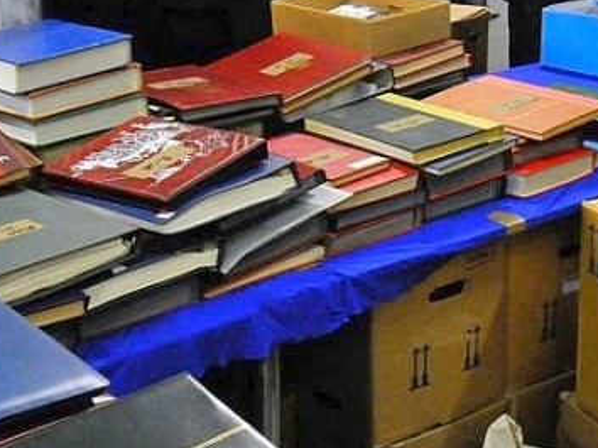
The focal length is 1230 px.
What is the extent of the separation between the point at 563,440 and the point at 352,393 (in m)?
0.40

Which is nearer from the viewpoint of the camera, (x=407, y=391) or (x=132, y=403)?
(x=132, y=403)

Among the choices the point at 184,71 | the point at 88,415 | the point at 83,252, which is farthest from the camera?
the point at 184,71

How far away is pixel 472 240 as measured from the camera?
6.42ft

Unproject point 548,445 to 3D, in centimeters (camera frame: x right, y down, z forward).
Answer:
(45, 40, 229)

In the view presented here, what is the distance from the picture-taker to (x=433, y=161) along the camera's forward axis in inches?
76.6

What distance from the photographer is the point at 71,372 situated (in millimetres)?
1130

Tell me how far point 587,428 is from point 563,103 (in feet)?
1.88

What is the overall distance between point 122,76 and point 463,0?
3708 mm

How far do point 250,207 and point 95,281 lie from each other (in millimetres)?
263

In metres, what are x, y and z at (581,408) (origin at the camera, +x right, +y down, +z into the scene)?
(0.47, 0.31, 2.11)

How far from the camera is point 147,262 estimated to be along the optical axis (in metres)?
1.62

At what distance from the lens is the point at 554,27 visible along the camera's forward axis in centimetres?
287

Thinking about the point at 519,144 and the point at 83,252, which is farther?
the point at 519,144

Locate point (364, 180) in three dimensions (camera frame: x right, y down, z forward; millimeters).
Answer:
(99, -68, 1886)

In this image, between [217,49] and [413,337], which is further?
[217,49]

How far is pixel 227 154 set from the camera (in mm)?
1701

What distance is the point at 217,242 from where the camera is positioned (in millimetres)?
1702

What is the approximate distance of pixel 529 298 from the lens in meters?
2.18

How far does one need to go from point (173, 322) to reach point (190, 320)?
0.08ft

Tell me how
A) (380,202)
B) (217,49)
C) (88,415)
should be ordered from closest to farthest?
(88,415) < (380,202) < (217,49)

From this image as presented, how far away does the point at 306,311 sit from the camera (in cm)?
176

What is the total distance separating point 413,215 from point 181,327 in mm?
493
